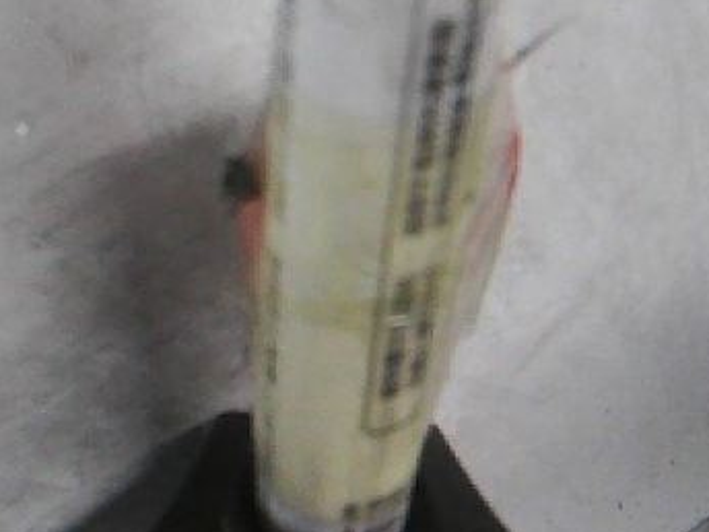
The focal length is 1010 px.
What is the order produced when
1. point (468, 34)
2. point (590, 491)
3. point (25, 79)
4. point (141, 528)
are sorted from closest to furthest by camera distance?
1. point (468, 34)
2. point (25, 79)
3. point (141, 528)
4. point (590, 491)

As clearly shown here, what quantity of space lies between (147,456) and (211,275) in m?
0.022

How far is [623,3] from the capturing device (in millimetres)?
143

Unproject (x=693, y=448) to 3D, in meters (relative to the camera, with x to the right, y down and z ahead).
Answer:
(0.061, 0.033, 0.188)

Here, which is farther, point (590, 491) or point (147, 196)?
point (590, 491)

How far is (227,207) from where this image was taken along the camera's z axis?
116 mm

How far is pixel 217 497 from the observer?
0.307 ft

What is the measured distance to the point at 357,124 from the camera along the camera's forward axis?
0.231 feet

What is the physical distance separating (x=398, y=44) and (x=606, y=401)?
115 mm

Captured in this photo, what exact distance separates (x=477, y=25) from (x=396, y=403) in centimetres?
3.4

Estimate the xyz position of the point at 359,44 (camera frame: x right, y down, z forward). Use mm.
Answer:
(0, -15, 67)

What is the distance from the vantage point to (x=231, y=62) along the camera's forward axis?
110 mm

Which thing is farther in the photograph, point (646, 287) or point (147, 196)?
point (646, 287)

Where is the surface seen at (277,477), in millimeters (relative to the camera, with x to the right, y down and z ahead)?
(-7, 19, 93)

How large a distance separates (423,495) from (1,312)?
0.046 meters

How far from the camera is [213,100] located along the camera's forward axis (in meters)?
0.110

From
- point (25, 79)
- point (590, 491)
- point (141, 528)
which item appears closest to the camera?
point (25, 79)

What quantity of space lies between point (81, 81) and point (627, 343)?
0.103 m

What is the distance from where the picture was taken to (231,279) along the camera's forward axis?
4.64 inches

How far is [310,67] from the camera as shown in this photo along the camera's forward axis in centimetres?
6.9

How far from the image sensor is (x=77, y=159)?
0.103m

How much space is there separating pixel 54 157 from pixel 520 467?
93 millimetres
